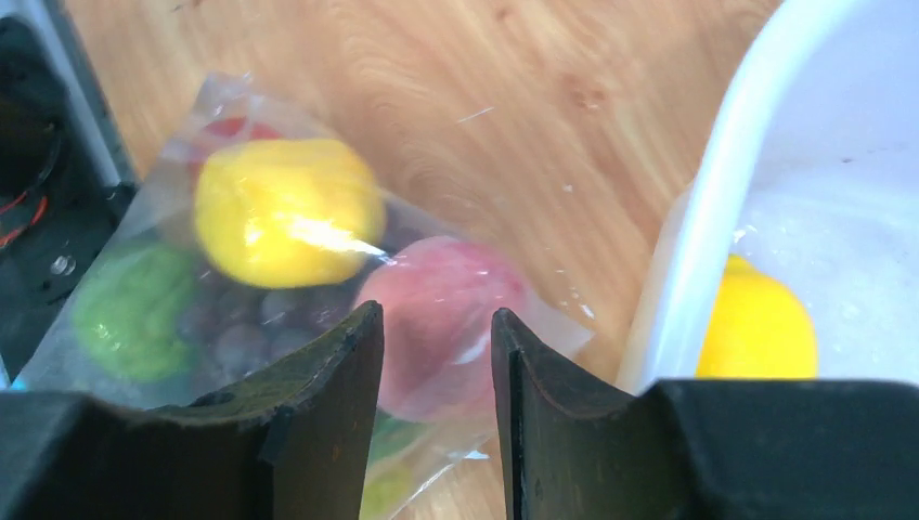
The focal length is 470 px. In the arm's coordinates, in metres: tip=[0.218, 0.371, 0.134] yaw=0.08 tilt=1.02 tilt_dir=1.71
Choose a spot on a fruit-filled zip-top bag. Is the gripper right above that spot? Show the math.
Fruit-filled zip-top bag: at (266, 237)
Where the gripper would land: (439, 313)
Error right in the image ≈ -0.063 m
Error up in the image ≈ 0.028 m
Image right, in the arm's axes = (cos(yaw), sin(yaw)) = (cos(0.08), sin(0.08)) = (0.997, 0.080)
Image up, in the arm's axes = (-sin(yaw), cos(yaw)) = (-0.080, 0.997)
Move = error right × image right + error up × image up = -0.063 × (0.997, 0.080) + 0.028 × (-0.080, 0.997) = (-0.065, 0.023) m
New position = tip + move = (0.218, 0.371) + (-0.065, 0.023) = (0.153, 0.394) m
Length of the move = √((-0.065)² + 0.023²) = 0.069 m
Lined up (within 0.02 m)? 0.069 ≥ 0.02, so no
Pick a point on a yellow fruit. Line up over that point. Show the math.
Yellow fruit: at (288, 203)
Where the gripper would land: (439, 313)
Error right in the image ≈ -0.054 m
Error up in the image ≈ 0.040 m
Image right, in the arm's axes = (cos(yaw), sin(yaw)) = (cos(0.08), sin(0.08)) = (0.997, 0.080)
Image up, in the arm's axes = (-sin(yaw), cos(yaw)) = (-0.080, 0.997)
Move = error right × image right + error up × image up = -0.054 × (0.997, 0.080) + 0.040 × (-0.080, 0.997) = (-0.057, 0.036) m
New position = tip + move = (0.218, 0.371) + (-0.057, 0.036) = (0.161, 0.407) m
Length of the move = √((-0.057)² + 0.036²) = 0.067 m
Lined up before the move (within 0.02 m)? 0.067 ≥ 0.02, so no
